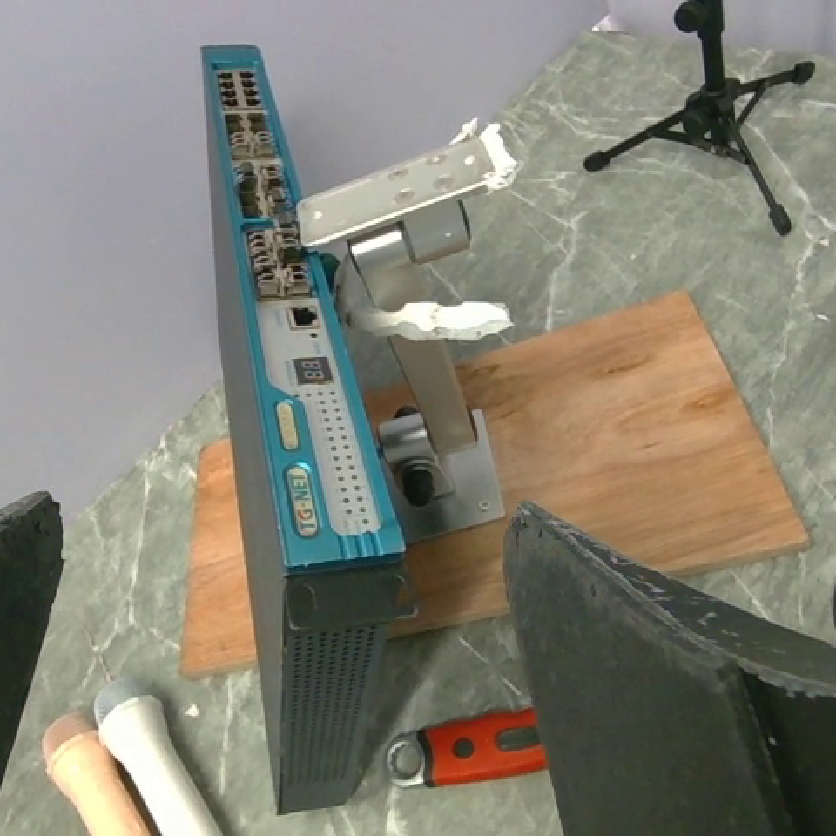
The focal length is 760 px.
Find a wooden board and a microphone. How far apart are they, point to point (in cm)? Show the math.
Wooden board: at (626, 443), depth ≈ 52.2 cm
Microphone: at (77, 756), depth ≈ 54.1 cm
Gap across the image ≈ 45.0 cm
Depth gap = 54.1 − 52.2 = 1.9 cm
Distance = √(gap across the image² + depth gap²) = √(45.0² + 1.9²) = 45.0 cm
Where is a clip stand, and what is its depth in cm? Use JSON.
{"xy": [702, 126], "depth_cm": 61.5}
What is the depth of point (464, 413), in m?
0.495
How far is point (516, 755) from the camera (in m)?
0.440
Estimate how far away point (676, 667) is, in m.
0.079
